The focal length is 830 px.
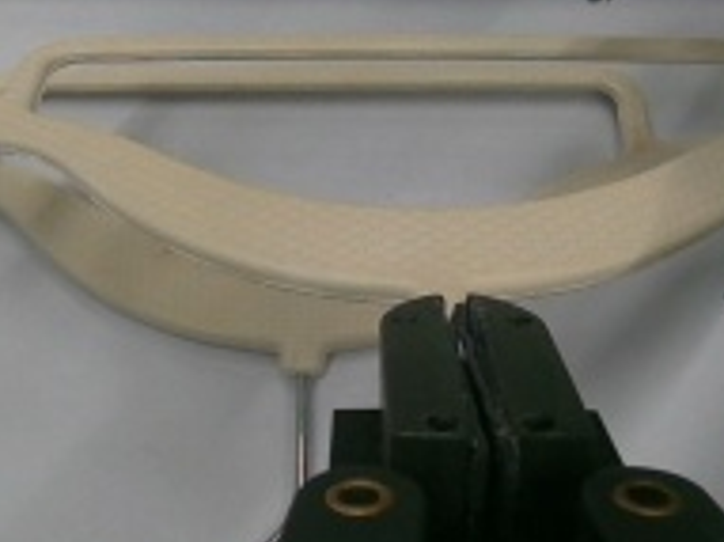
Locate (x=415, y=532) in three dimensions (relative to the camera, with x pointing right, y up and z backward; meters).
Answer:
(0.004, -0.021, -0.065)

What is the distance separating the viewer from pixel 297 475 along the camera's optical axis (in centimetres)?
15.3

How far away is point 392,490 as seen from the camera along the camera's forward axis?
7.1 cm

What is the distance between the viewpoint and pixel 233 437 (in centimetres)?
15.8

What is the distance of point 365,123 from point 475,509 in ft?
0.423

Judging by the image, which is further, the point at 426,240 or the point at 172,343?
the point at 172,343

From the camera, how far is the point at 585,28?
0.208 m

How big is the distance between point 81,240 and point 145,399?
3.9cm

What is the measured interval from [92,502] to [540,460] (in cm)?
10.7

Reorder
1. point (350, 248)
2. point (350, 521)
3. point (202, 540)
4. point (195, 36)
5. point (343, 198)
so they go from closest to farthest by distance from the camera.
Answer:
point (350, 521)
point (350, 248)
point (202, 540)
point (343, 198)
point (195, 36)

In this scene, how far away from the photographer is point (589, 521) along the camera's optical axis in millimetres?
66

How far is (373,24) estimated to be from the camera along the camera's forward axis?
0.207 m

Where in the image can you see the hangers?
(327, 221)

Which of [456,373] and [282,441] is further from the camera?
[282,441]

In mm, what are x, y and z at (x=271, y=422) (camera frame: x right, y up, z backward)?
(-18, -30, -160)

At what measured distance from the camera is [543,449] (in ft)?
0.240

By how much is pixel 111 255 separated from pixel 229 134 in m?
0.040

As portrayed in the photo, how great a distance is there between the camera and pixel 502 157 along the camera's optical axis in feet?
0.620
